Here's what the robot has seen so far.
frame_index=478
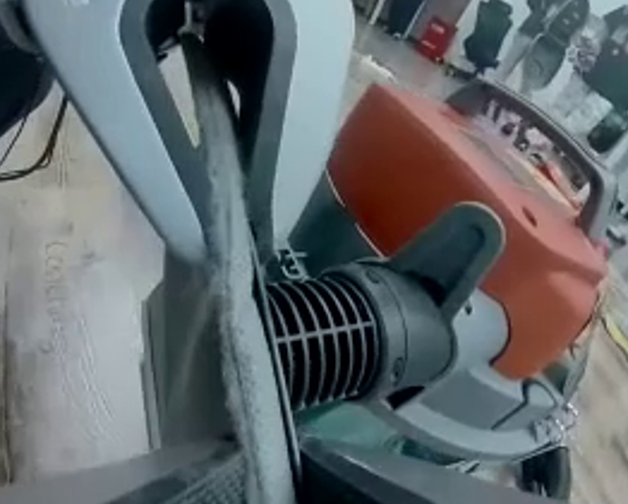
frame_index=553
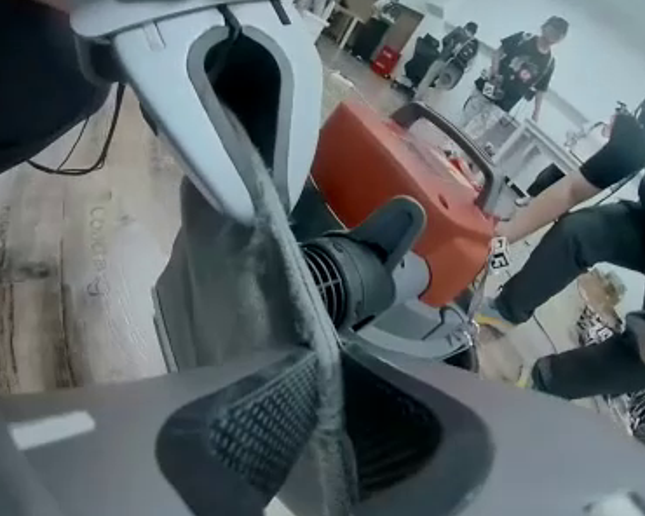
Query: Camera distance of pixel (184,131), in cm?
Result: 8.3 cm
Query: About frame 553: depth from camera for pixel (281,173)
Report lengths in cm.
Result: 10.5 cm
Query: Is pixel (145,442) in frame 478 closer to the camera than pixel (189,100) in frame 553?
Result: nope
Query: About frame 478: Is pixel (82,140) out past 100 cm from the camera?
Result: nope
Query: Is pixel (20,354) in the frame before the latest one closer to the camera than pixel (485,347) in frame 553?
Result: yep
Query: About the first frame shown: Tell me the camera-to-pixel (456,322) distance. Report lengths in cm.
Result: 15.7 cm
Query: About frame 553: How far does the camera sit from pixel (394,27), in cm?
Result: 363.5 cm
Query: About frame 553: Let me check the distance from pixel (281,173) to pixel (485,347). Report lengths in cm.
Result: 99.6 cm
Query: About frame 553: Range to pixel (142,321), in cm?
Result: 41.9 cm
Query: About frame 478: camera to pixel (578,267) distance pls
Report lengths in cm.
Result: 16.7 cm
